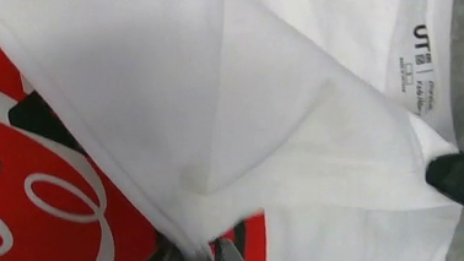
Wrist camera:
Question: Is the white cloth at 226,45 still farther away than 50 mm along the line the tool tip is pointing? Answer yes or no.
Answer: yes

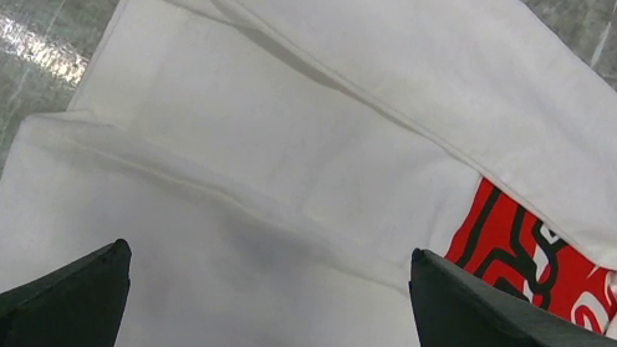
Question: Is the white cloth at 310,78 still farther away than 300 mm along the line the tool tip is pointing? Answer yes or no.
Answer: no

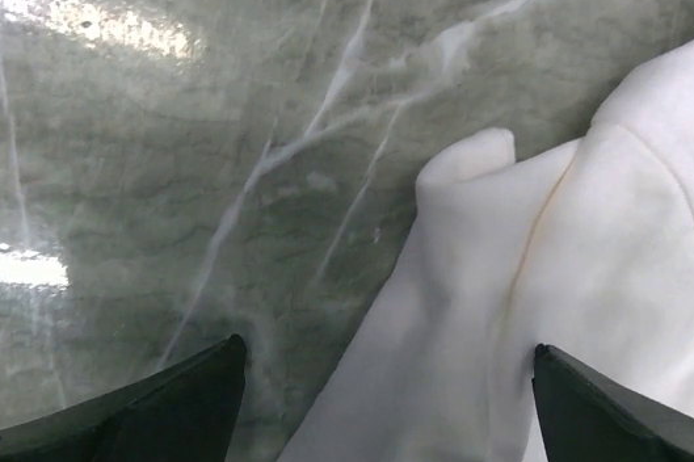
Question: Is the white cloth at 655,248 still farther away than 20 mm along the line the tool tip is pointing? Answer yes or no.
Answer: yes

